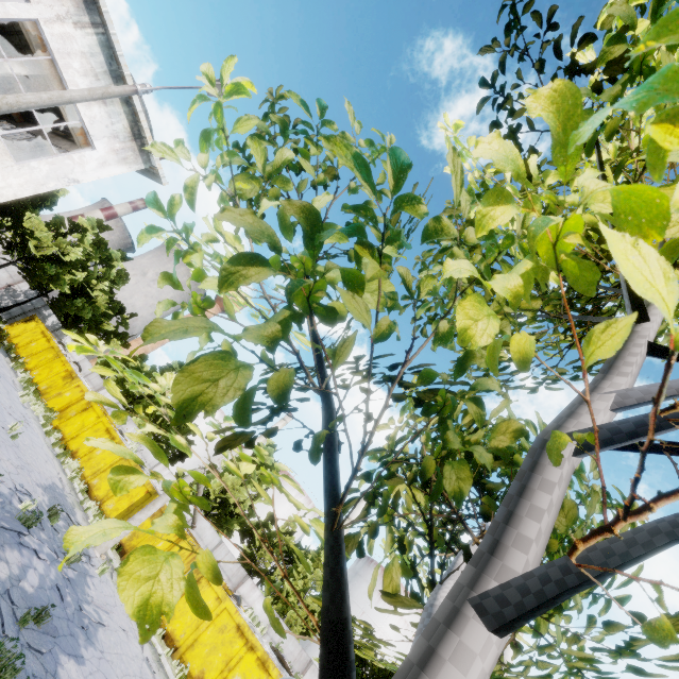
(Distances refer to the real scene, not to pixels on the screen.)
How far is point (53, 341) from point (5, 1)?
23752 mm

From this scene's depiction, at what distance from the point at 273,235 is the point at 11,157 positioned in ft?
53.7

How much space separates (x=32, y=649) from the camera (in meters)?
6.69

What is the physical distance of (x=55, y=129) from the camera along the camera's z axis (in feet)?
59.0

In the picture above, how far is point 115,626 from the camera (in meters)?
10.7

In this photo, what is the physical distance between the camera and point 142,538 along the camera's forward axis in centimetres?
1655

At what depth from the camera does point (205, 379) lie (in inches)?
44.1

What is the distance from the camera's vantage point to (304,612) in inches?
827

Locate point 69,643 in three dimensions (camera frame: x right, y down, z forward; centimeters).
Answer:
(-635, 714, 797)

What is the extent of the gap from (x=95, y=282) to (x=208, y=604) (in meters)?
29.0

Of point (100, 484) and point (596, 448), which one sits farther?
point (100, 484)

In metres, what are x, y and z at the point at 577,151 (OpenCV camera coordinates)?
(0.51, -0.41, 0.74)

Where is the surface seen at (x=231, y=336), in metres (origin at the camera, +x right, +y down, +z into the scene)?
(-0.36, -0.01, 1.14)

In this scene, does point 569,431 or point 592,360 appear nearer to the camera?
point 592,360

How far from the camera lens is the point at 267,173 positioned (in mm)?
2318

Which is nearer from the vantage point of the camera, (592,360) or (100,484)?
(592,360)

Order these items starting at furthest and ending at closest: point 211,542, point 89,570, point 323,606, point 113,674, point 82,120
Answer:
point 211,542 > point 82,120 > point 89,570 > point 113,674 > point 323,606

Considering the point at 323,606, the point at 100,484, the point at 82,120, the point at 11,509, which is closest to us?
the point at 323,606

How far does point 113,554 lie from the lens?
1547 centimetres

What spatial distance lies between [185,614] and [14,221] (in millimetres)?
26363

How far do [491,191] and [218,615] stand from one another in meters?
18.8

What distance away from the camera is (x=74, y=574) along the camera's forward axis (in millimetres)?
10445

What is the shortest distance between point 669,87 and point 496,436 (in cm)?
215
